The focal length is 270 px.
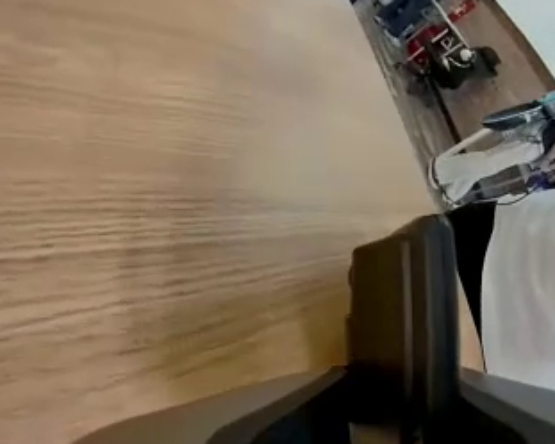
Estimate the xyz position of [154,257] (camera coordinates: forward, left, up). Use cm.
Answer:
(14.7, 6.5, -1.8)

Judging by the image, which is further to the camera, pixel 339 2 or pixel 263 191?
pixel 339 2

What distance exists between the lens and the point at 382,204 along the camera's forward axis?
0.26 m

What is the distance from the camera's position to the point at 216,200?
178mm

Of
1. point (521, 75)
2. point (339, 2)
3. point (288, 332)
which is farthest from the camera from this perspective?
point (521, 75)

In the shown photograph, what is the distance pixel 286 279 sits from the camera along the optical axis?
182 millimetres

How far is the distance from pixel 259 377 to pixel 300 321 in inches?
1.72

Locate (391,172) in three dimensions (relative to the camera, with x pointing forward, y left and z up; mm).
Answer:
(295, -130, 61)

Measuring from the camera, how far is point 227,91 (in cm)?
21.6

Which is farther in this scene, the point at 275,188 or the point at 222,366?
the point at 275,188

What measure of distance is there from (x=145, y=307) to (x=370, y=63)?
0.44m

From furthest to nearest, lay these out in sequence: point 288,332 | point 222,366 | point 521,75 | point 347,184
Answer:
point 521,75
point 347,184
point 288,332
point 222,366

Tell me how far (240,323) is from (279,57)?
253mm

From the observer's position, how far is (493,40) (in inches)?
88.19

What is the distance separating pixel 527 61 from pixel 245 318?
3.77 m

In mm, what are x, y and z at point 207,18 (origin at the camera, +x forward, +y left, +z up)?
(236, 78, 187)

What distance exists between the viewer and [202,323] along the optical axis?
0.15 meters

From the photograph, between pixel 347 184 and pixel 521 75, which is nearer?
pixel 347 184

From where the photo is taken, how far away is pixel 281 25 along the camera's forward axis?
293 millimetres

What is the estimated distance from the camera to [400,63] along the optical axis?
270.2 centimetres

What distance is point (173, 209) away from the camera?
16.2cm

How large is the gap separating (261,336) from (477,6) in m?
4.40

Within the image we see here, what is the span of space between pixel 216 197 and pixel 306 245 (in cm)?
7.0
